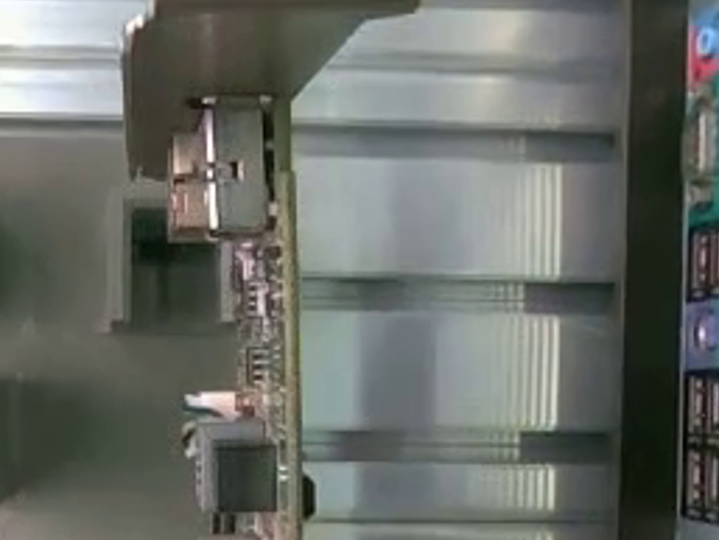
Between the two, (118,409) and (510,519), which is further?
(510,519)

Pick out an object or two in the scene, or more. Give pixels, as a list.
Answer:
- gpu [261,393]

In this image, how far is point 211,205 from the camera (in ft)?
0.42

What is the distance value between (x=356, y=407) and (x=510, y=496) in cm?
4.7

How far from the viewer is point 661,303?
0.29 metres

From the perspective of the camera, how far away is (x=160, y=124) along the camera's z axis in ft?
0.45

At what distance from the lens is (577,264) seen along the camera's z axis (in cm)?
30.6

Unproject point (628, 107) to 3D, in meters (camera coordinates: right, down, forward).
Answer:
(0.065, -0.039, 0.296)

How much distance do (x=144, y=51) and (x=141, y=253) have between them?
0.486 ft

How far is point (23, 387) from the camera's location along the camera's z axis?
0.27 metres

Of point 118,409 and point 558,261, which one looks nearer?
point 118,409

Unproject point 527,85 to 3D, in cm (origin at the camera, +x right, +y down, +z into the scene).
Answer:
(4.2, -4.7, 30.8)

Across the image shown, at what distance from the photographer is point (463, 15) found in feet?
1.01

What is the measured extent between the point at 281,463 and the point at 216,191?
1.30 inches

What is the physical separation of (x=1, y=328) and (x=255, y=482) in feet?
0.52

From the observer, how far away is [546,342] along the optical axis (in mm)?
302

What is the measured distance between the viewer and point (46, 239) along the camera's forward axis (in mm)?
275
